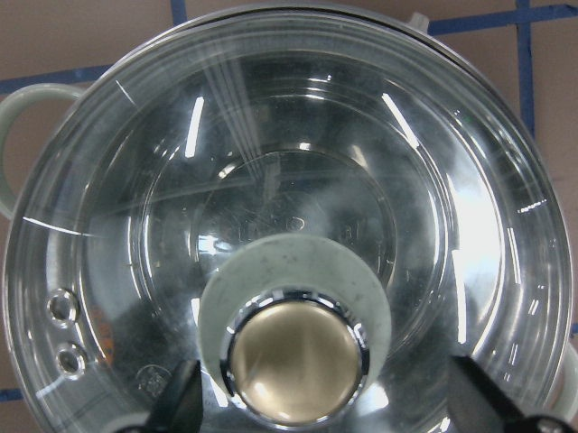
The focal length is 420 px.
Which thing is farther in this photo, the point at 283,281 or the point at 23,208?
the point at 23,208

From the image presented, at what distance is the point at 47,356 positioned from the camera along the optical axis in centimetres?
18.6

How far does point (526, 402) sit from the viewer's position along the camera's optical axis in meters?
0.186

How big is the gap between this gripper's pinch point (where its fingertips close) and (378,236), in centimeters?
10.6

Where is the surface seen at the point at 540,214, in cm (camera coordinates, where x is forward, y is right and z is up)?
(17.9, 10.6, 0.0)

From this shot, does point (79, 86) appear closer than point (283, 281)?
No

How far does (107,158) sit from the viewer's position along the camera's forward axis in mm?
193

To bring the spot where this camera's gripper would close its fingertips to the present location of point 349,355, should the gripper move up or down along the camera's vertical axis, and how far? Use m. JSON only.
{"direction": "up", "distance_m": 0.018}

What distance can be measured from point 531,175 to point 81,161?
0.643 ft

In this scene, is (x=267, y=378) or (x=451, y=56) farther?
(x=451, y=56)

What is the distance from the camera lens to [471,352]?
20.6cm

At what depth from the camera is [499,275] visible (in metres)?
0.198

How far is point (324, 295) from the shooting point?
12.4 centimetres

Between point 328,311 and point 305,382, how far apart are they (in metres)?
0.022

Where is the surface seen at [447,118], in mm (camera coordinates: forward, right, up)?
(186, 68, 43)

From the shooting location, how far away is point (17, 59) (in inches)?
11.82

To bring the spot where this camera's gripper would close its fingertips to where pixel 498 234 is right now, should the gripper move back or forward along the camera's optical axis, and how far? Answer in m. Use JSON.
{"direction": "forward", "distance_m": 0.036}

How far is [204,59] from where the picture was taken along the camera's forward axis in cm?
17.9

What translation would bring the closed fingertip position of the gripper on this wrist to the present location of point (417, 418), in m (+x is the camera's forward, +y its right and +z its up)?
(0.051, 0.052, -0.044)

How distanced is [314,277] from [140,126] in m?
0.115

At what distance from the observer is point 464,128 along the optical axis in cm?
18.4

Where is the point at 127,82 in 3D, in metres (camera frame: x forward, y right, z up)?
(0.177, -0.071, 0.056)

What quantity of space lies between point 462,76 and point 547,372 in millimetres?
134

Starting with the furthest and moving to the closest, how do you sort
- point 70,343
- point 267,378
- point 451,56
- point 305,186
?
point 305,186, point 70,343, point 451,56, point 267,378

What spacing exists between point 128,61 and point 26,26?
7.56 inches

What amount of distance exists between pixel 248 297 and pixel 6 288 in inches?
4.68

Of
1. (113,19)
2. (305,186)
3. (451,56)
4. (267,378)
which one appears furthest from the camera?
(113,19)
